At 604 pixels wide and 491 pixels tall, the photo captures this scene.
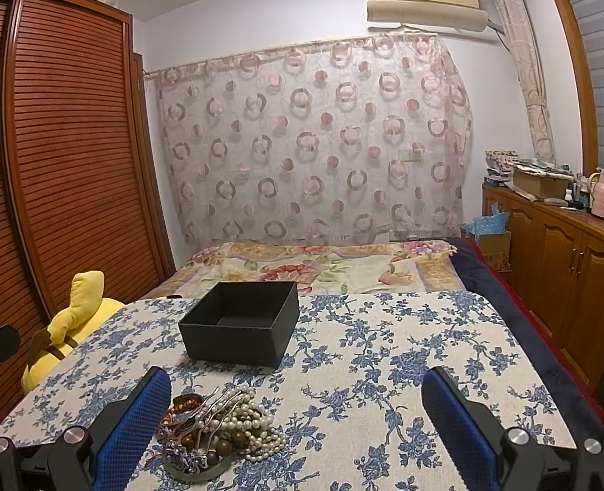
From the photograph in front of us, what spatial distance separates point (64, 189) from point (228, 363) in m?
0.96

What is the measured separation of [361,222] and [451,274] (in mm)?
1132

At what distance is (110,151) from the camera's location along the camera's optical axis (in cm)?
109.2

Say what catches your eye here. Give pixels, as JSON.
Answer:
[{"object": "white pearl strand", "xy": [261, 435]}, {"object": "box", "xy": [243, 323]}]

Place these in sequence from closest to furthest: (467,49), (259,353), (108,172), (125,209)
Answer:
(259,353) → (108,172) → (125,209) → (467,49)

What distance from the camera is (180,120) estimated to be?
2.13 meters

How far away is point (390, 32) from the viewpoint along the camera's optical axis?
1.78 metres

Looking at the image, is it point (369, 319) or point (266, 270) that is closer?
point (369, 319)

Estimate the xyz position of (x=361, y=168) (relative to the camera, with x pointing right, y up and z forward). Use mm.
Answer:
(423, 553, 2121)

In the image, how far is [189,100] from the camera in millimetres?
2080

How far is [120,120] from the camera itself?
45.20 inches

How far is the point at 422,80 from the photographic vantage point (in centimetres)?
184.9

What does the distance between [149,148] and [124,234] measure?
1149 millimetres

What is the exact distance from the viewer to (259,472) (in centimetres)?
20.6

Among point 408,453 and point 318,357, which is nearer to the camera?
point 408,453

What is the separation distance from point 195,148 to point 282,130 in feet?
2.25

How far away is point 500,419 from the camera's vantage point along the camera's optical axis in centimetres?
21.5

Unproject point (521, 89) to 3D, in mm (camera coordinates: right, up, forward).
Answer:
(1675, 1275, 1703)
